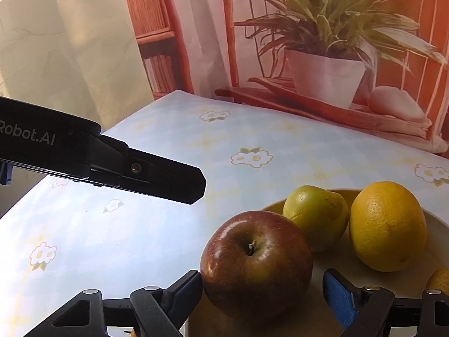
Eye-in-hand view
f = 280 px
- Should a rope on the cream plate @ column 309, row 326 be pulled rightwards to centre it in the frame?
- no
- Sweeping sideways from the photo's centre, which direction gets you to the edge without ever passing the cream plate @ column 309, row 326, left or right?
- left
